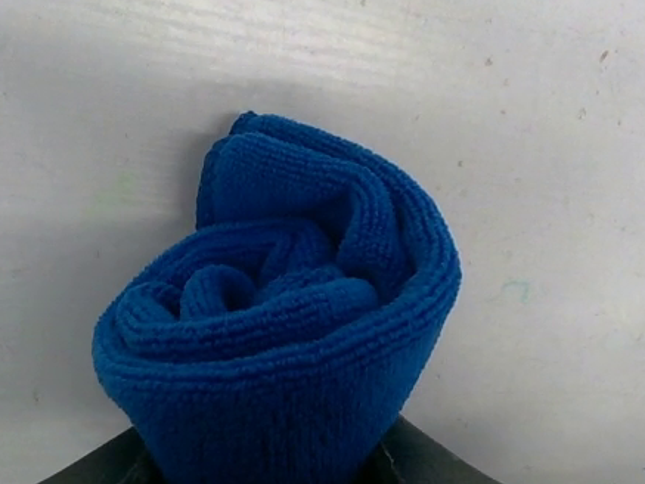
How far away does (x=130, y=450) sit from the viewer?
0.09m

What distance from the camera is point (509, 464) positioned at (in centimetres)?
23.1

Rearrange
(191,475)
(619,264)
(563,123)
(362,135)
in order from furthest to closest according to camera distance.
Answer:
(619,264), (563,123), (362,135), (191,475)

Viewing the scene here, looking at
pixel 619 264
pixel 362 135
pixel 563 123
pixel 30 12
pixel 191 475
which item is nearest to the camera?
pixel 191 475

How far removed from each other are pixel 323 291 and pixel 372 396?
1.8 cm

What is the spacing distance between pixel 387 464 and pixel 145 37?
0.11 meters

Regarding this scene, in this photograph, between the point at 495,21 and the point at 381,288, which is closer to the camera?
the point at 381,288

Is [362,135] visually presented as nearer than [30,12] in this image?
No

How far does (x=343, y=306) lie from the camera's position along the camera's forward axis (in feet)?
0.30

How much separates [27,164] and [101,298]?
38 millimetres

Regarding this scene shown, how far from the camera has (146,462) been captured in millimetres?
85

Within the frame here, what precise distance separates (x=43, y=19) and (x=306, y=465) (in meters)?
0.11

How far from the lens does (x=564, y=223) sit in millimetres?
204

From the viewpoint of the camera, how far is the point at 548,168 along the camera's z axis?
194 mm

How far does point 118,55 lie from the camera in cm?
13.8

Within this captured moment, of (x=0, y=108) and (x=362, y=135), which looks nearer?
(x=0, y=108)

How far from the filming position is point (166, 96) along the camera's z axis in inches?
5.67

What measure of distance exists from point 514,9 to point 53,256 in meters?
0.15

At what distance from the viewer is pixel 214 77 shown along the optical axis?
0.483 ft

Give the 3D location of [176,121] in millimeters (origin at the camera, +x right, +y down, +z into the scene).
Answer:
(-37, -30, 146)

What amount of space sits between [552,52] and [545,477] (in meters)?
0.17

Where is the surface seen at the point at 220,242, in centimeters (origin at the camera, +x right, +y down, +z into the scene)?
(-2.1, 0.0, 11.7)

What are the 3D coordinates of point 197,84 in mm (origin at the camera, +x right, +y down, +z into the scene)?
(-31, -39, 146)
